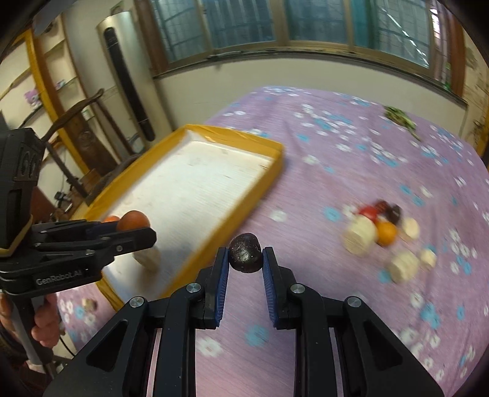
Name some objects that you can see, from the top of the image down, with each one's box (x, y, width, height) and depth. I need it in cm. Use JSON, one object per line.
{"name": "wooden chair", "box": [42, 89, 94, 116], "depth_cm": 69.4}
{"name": "yellow white shallow box", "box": [85, 125, 199, 185], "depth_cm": 29.3}
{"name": "red tomato", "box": [358, 206, 20, 17], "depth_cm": 18.3}
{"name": "pale cylindrical vegetable piece", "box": [342, 215, 35, 41], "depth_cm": 16.4}
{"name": "orange fruit", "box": [376, 221, 21, 26], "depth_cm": 16.2}

